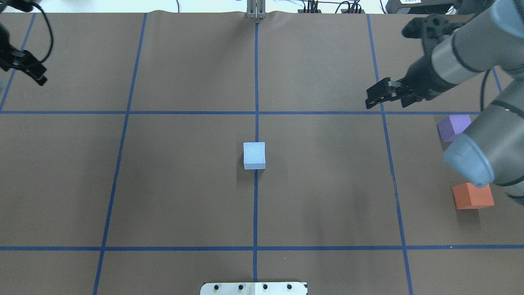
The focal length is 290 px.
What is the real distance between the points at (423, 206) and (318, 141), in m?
0.342
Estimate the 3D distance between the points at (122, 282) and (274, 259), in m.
0.390
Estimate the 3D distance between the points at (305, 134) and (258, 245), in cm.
35.2
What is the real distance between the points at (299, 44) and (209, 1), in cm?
48.6
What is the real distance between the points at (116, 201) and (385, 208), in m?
0.745
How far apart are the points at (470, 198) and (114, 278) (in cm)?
94.2
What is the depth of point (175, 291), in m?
0.720
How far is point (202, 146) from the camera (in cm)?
85.8
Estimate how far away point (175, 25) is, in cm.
102.2
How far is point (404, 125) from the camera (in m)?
0.891
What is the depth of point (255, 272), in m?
0.736
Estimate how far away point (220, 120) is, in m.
0.888
